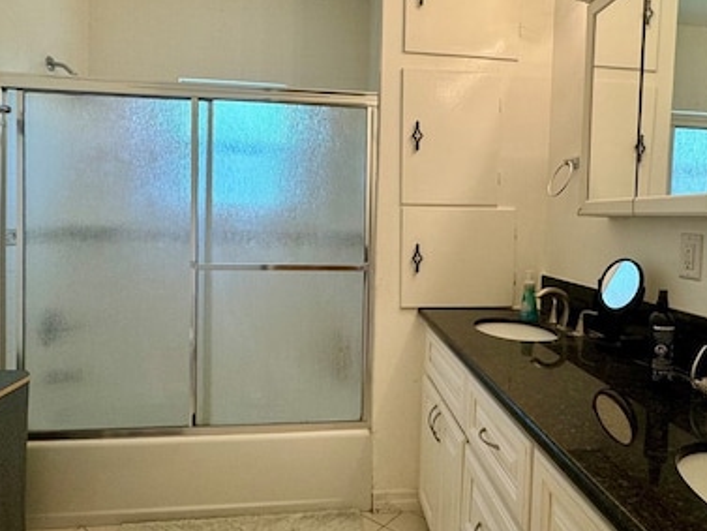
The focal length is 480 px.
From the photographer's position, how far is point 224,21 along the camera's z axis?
2.70 m

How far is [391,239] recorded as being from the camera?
6.93 feet

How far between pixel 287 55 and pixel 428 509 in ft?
7.91

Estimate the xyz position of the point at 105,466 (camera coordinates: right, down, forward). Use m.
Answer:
(-1.00, 0.81, 2.14)

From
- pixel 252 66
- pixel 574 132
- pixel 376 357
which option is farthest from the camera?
pixel 252 66

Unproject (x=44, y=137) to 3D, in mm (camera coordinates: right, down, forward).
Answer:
(-1267, -539, 2075)

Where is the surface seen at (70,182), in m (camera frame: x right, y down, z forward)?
(-1.18, -0.36, 2.12)

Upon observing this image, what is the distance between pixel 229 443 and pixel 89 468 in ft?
1.83

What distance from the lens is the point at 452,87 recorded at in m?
2.03

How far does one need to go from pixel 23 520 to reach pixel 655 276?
2.38 meters

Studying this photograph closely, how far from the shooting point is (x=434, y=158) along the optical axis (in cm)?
206

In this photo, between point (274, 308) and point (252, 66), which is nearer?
point (274, 308)

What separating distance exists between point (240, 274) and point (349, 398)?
0.75 metres

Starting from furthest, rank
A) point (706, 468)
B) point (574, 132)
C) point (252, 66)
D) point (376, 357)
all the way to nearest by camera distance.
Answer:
1. point (252, 66)
2. point (376, 357)
3. point (574, 132)
4. point (706, 468)

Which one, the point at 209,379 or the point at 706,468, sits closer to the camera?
the point at 706,468

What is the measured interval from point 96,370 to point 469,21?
2201 mm

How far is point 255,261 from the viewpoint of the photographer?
2.20 meters

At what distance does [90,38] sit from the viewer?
8.74 feet

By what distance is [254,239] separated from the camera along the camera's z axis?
2.19 m

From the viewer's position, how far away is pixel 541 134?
2078 millimetres

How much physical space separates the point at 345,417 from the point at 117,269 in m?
1.19

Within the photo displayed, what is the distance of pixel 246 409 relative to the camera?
2.25 metres
